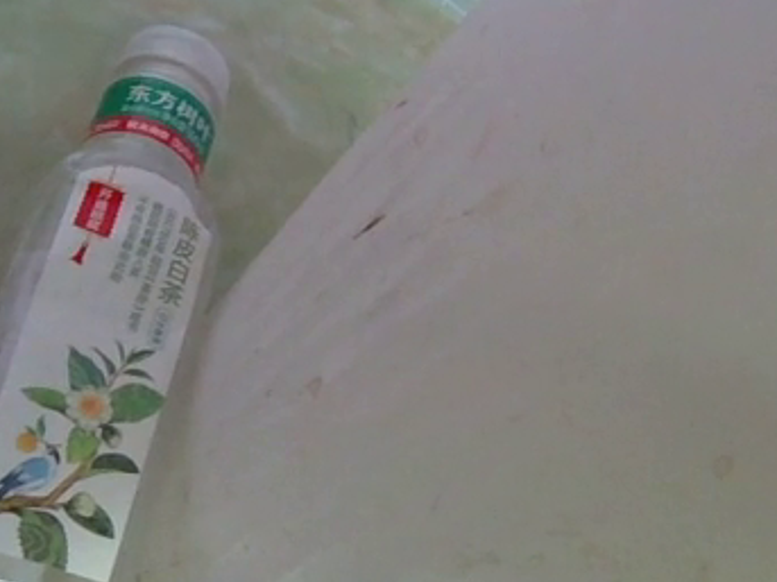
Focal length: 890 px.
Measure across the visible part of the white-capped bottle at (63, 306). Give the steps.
True size ≈ 5.1 cm
Edges: (0, 285), (182, 346)
Apparent size = √((182 − 0)² + (346 − 285)²) = 192 px
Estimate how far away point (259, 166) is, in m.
0.379
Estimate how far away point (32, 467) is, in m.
0.211
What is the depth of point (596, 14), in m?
0.134
